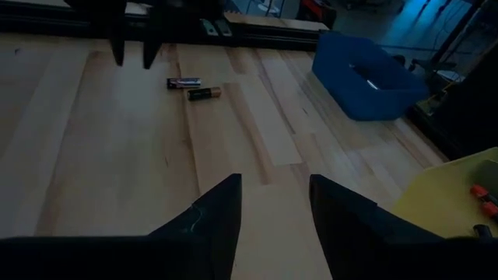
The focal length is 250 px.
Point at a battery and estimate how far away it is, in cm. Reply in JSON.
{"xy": [177, 82], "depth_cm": 36.8}
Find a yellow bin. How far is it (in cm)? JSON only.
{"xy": [438, 205], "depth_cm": 31.4}
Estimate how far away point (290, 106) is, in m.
0.402
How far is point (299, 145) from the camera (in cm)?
34.2
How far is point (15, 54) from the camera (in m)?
0.354
